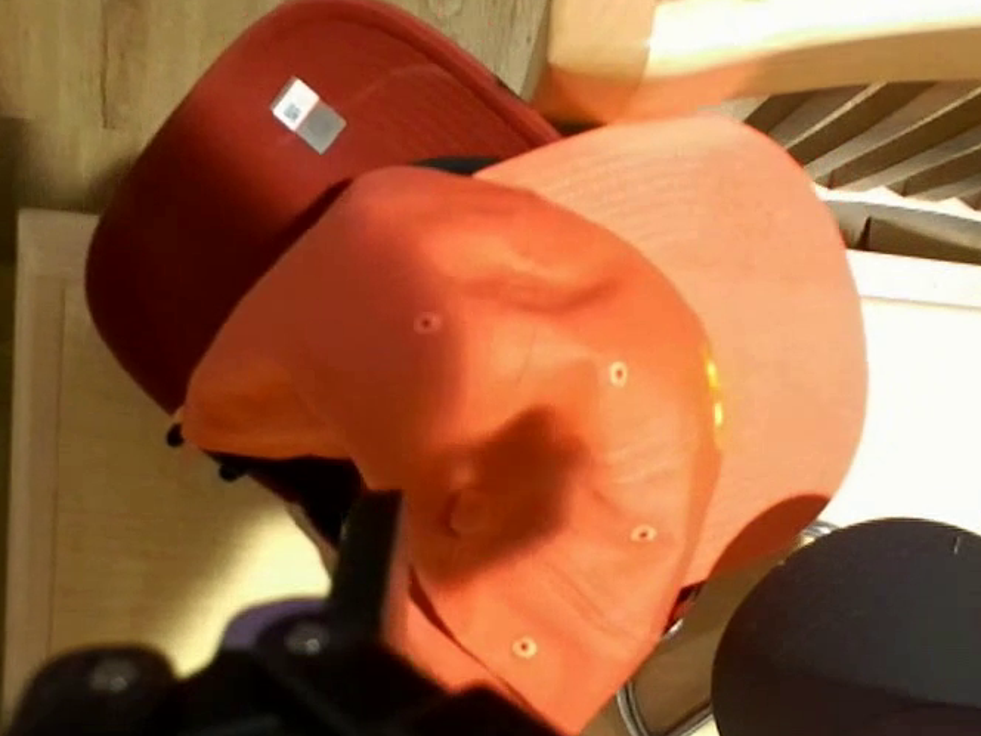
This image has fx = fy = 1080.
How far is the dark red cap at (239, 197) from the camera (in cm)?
40.8
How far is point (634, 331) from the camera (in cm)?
32.8
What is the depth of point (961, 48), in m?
0.356
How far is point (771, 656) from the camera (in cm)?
38.8
